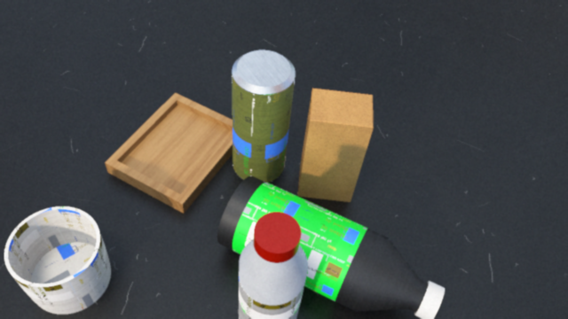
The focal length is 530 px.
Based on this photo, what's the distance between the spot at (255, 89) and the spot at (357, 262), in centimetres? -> 16.0
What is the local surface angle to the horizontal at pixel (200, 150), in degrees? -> 0
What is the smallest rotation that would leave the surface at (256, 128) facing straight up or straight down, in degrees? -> 90
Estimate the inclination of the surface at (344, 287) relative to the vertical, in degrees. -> 26
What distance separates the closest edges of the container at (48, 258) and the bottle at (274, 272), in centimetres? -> 11.4
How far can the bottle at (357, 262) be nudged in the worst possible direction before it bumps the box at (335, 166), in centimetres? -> 2.8
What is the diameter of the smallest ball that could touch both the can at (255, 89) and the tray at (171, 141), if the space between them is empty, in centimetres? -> 0.4
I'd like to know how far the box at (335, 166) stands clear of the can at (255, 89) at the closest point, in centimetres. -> 1.6
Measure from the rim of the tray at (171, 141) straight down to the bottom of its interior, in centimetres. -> 0.8
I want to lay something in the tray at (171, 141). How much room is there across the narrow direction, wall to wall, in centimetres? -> 7.5
